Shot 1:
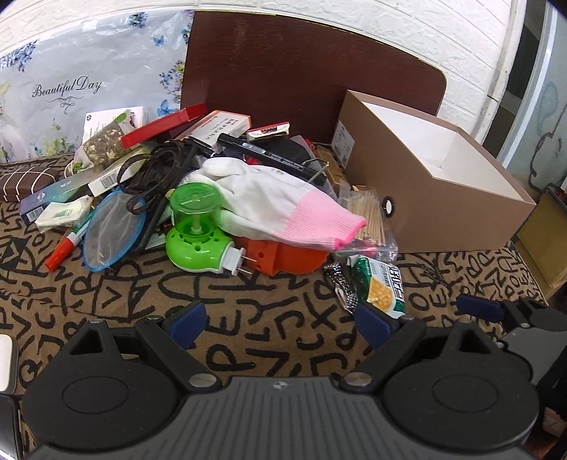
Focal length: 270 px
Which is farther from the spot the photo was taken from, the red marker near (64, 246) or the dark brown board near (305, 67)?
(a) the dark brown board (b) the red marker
(a)
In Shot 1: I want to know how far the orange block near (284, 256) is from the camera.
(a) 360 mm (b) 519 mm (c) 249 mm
(c)
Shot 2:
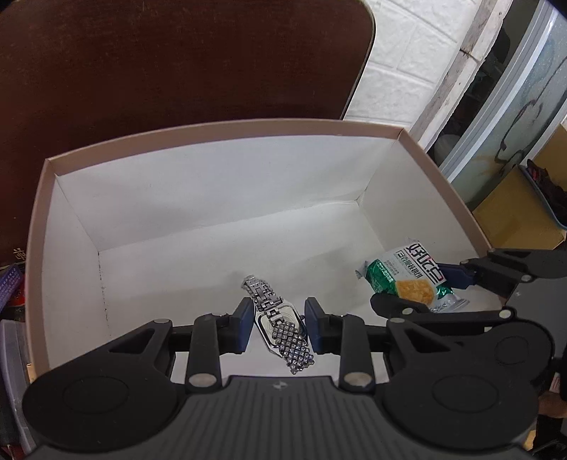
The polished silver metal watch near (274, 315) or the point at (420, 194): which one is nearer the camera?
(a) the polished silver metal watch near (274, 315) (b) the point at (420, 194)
(a)
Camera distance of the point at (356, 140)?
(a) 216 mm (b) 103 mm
(a)
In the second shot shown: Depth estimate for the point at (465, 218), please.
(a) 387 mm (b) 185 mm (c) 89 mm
(b)
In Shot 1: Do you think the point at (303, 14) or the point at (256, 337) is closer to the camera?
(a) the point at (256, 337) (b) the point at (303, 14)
(a)
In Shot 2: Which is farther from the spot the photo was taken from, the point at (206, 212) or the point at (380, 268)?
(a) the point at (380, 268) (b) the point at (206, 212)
(b)
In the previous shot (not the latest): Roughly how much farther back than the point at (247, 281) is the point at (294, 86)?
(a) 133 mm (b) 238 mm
(a)
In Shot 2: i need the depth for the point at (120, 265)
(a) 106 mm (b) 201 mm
(b)
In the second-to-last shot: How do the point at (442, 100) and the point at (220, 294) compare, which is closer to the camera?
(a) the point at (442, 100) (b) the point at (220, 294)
(b)
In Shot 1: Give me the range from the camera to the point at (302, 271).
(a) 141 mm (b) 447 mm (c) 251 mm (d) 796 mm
(c)
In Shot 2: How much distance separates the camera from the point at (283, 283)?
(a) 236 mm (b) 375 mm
(a)
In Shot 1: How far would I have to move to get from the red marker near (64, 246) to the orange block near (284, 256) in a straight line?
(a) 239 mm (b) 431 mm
(a)
